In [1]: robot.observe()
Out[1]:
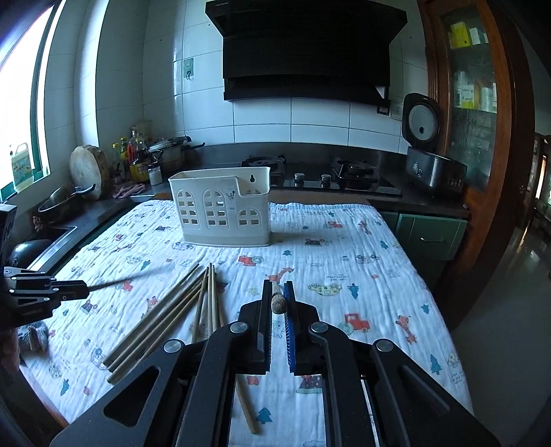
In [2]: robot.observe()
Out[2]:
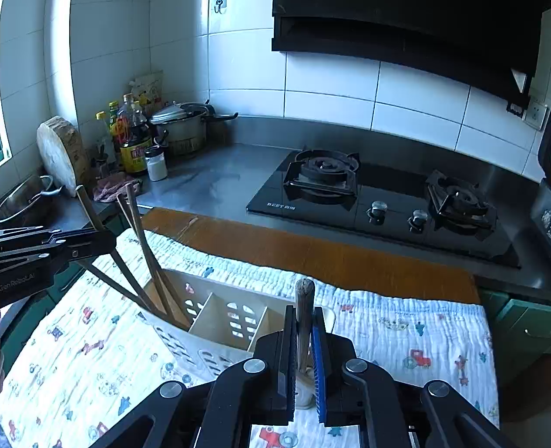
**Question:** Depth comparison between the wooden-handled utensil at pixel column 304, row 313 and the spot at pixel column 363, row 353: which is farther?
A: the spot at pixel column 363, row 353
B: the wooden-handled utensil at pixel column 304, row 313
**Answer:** A

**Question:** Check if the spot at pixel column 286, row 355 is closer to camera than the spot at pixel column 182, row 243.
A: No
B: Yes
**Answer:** B

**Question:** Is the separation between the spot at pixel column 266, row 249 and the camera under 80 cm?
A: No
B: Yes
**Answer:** B

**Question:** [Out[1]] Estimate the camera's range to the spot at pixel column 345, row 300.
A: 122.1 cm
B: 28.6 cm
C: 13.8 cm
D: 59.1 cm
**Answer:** B

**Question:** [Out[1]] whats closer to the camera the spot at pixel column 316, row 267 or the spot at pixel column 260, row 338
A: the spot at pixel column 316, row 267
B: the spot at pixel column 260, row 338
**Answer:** B

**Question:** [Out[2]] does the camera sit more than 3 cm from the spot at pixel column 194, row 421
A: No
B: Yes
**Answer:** B

